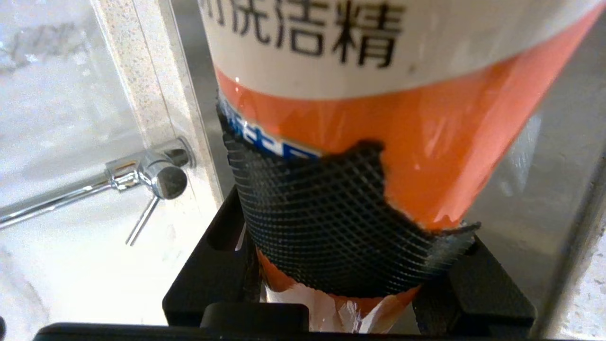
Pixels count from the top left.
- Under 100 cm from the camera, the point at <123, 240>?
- Yes
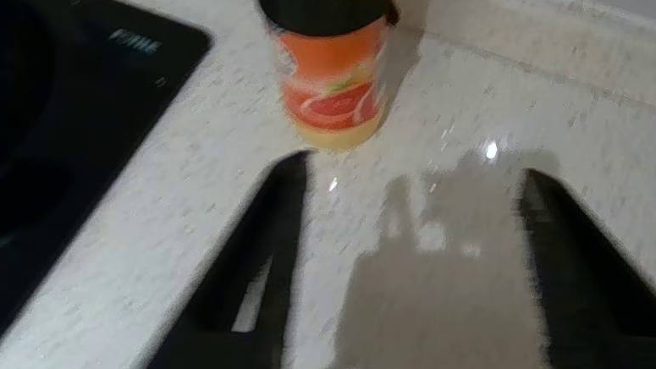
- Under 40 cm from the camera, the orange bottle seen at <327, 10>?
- Yes
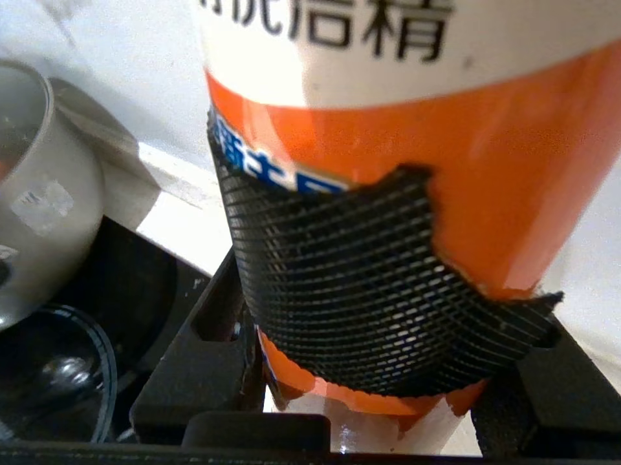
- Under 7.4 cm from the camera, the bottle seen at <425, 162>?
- Yes
